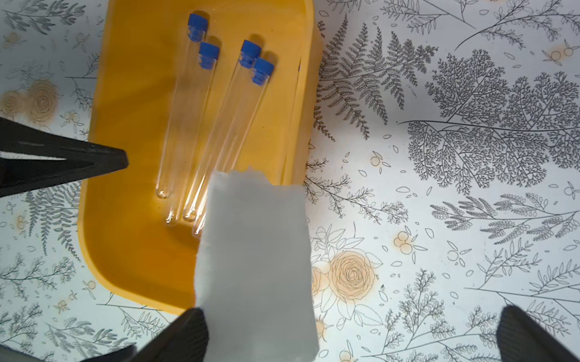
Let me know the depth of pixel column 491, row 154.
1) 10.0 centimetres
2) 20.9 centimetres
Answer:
2
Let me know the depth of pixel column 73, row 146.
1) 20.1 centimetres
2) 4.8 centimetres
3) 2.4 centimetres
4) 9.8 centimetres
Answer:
1
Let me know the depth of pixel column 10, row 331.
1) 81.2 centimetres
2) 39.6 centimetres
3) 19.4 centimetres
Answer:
2
